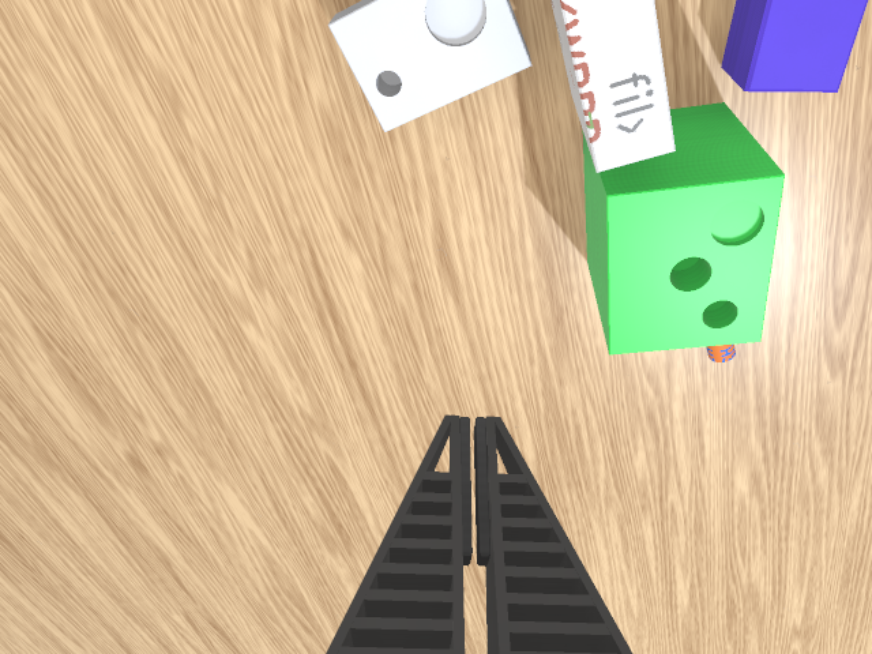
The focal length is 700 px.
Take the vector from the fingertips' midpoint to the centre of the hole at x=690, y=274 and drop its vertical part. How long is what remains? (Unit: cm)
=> 10 cm
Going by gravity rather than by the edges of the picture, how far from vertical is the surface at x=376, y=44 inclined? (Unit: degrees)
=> 90°
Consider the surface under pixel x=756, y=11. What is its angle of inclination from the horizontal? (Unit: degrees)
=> 89°
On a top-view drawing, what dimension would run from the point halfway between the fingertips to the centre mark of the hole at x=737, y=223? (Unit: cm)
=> 10 cm
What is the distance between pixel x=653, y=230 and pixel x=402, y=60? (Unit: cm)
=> 12 cm
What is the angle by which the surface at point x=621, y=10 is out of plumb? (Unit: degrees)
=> 90°
